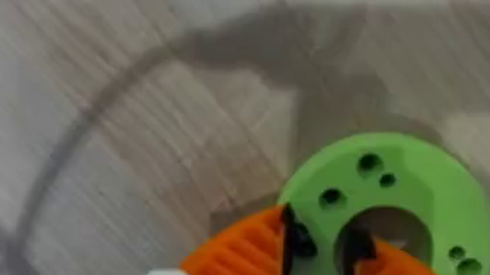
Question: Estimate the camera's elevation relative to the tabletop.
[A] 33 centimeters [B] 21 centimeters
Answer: B

